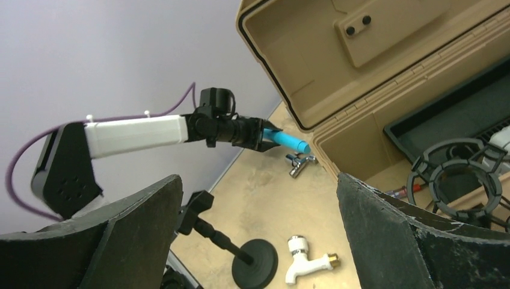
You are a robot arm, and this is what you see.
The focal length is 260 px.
Along where the gripper points, the separation between its tips and the tan case seen at (353, 79) is 33.2 cm.
In this image, the tan case seen at (353, 79) sits on the gripper's right.
